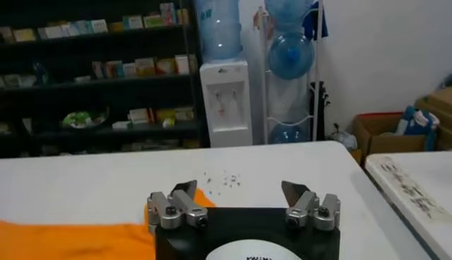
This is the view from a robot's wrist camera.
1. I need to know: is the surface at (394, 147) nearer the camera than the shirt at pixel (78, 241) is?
nope
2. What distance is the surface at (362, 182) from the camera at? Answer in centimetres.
45.4 cm
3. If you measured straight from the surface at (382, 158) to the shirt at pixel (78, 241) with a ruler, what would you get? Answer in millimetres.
583 mm
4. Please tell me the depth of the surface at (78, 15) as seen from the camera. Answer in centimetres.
167.3 cm
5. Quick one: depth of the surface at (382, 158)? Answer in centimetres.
45.2 cm
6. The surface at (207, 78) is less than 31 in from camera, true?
nope
